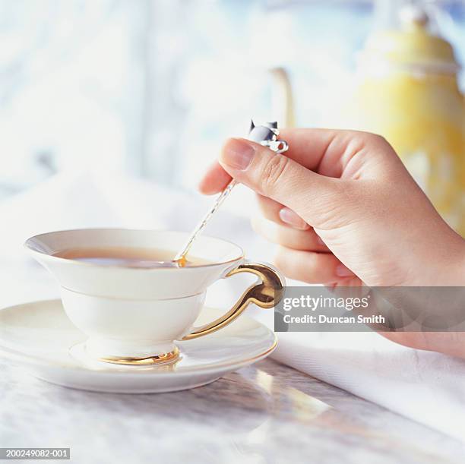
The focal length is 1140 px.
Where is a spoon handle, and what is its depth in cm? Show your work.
Location: (254, 136)
Edge pixels: (175, 260), (276, 122)
Apparent span = sqrt((276 - 175)^2 + (260 - 122)^2) = 171 px
Real span ≈ 7.9 cm
Depth = focal length * real span / apparent span = 1140 * 7.9 / 171 = 52.7 cm
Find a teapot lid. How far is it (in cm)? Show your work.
Location: (410, 45)
Edge pixels: (368, 39), (453, 51)
Apparent span = sqrt((453 - 368)^2 + (51 - 39)^2) = 86 px
Real span ≈ 5.7 cm
Depth = focal length * real span / apparent span = 1140 * 5.7 / 86 = 75.6 cm
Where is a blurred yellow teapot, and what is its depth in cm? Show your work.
Location: (413, 107)
Edge pixels: (381, 32), (463, 235)
Apparent span = sqrt((463 - 381)^2 + (235 - 32)^2) = 219 px
Real span ≈ 14.3 cm
Depth = focal length * real span / apparent span = 1140 * 14.3 / 219 = 74.4 cm
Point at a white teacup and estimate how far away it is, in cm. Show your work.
Location: (146, 292)
Edge pixels: (61, 288), (280, 297)
Apparent span = sqrt((280 - 61)^2 + (297 - 288)^2) = 219 px
Real span ≈ 9.1 cm
Depth = focal length * real span / apparent span = 1140 * 9.1 / 219 = 47.4 cm
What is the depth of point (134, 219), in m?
0.708
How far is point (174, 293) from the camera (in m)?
0.467
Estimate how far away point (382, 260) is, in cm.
51.9
